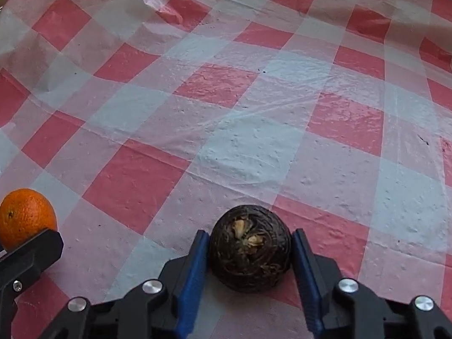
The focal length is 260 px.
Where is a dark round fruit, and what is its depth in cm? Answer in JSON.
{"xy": [249, 248], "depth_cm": 10.4}
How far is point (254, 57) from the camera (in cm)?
24.0
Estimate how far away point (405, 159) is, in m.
0.165
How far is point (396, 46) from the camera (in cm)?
28.3
